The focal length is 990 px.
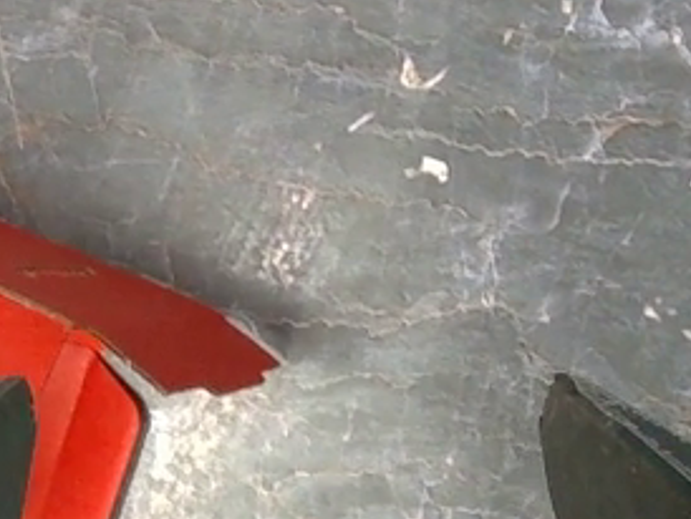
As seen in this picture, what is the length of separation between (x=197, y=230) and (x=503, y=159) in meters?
0.09

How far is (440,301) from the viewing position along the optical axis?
0.25 meters

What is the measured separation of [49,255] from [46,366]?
0.203 ft

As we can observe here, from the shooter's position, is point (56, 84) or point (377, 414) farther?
point (56, 84)

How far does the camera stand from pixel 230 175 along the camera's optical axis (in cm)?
27.0

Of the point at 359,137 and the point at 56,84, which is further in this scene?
the point at 56,84

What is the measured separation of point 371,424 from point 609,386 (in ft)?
0.20

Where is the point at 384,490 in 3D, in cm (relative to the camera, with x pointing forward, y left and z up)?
(25.7, -1.0, -6.0)

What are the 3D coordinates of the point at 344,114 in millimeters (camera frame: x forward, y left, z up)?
(262, 1, 38)

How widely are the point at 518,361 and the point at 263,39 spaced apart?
0.358 ft

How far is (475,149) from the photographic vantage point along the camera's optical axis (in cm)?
25.3

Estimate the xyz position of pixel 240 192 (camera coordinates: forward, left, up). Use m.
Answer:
(0.269, 0.029, 0.018)

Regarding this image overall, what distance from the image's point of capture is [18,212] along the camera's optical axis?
0.29 metres

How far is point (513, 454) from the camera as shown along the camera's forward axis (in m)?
0.25

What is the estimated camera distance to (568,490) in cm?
13.9

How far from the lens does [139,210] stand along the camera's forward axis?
0.907 feet

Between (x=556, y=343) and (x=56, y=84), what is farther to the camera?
(x=56, y=84)

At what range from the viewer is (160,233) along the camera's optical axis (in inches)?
10.82

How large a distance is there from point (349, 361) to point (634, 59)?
0.10 metres

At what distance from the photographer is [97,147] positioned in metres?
0.28
